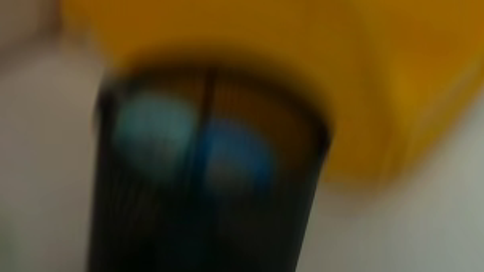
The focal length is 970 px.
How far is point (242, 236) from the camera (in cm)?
33.0
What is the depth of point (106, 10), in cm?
51.1
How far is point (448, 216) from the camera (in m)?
0.456
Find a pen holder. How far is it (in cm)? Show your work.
Position in the image: (203, 205)
Edges: (95, 178), (304, 232)
Size in the image = sqrt((304 - 95)^2 + (232 - 178)^2) = 216 px
True size: about 7.6 cm
Distance from the camera = focal length * true size / size in the image = 970 * 7.6 / 216 = 34.1 cm
